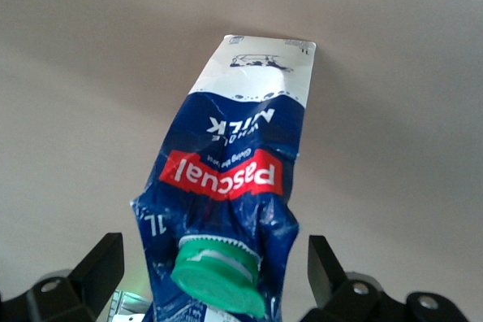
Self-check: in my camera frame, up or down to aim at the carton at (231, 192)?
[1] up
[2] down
1
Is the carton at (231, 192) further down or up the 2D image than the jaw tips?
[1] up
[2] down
1
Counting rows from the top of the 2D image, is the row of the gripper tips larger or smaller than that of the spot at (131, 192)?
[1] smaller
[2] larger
2
